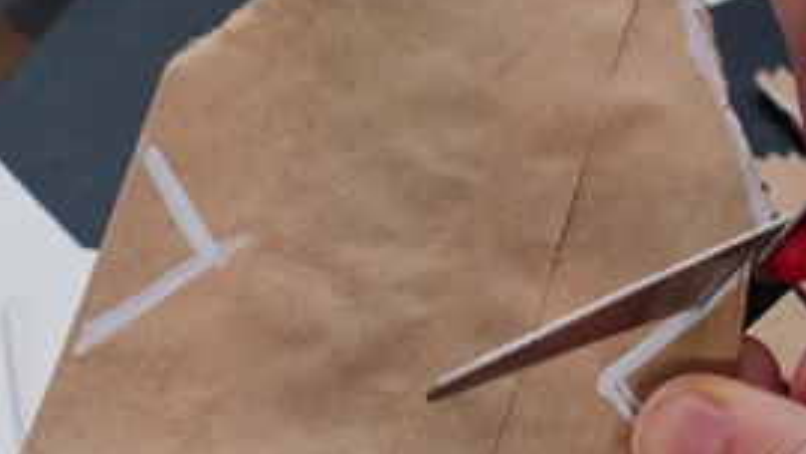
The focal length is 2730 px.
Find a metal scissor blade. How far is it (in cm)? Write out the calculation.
Pixel: (619, 309)
Edges: (428, 398), (801, 213)
Size in the image = sqrt((801 - 428)**2 + (398 - 213)**2) = 416 px
True size ~ 7.3 cm
Distance from the camera = focal length * true size / size in the image = 2730 * 7.3 / 416 = 47.9 cm
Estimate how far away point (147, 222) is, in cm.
47.0
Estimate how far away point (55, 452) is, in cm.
46.5
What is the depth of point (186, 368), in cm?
46.8
